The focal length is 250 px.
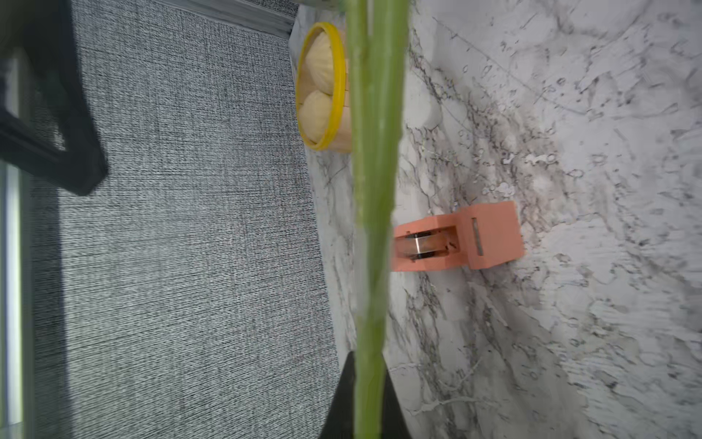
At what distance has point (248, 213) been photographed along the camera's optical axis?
0.536m

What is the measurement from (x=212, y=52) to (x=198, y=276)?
0.466 meters

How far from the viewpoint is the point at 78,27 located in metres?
0.451

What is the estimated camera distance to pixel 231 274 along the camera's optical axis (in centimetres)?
50.3

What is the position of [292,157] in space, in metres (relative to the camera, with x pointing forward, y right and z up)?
(0.593, -0.160, 0.150)

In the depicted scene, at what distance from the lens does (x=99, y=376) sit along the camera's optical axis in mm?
393

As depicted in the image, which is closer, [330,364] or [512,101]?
[512,101]

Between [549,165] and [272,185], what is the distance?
1.701 feet

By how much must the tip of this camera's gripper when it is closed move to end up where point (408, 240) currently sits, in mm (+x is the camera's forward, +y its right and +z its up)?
(126, 45, 37)

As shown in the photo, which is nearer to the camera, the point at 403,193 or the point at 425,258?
the point at 425,258

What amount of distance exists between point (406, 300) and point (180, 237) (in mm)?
441

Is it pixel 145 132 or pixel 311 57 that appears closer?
pixel 311 57

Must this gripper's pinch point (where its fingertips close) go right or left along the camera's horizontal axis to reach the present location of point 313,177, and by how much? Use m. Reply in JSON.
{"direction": "left", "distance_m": 0.098}

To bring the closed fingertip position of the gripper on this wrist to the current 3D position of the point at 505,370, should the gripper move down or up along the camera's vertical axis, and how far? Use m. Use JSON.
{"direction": "down", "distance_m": 0.069}

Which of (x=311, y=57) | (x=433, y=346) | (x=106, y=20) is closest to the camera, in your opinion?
(x=433, y=346)

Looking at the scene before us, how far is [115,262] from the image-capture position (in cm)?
42.4

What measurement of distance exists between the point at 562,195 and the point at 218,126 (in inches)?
23.87

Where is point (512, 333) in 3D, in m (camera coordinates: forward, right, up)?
(0.208, 0.129, -0.086)

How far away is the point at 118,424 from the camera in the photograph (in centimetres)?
39.5

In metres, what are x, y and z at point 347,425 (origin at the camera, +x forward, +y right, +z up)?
(0.064, -0.003, -0.049)

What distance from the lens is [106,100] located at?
1.490 ft

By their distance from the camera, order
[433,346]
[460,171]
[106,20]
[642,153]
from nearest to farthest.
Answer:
1. [642,153]
2. [460,171]
3. [433,346]
4. [106,20]

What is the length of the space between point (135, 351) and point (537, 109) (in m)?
0.632

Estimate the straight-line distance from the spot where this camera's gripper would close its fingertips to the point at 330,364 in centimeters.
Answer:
52.3

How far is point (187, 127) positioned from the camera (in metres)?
0.507

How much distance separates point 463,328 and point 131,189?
58.3 cm

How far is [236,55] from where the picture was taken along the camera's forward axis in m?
0.579
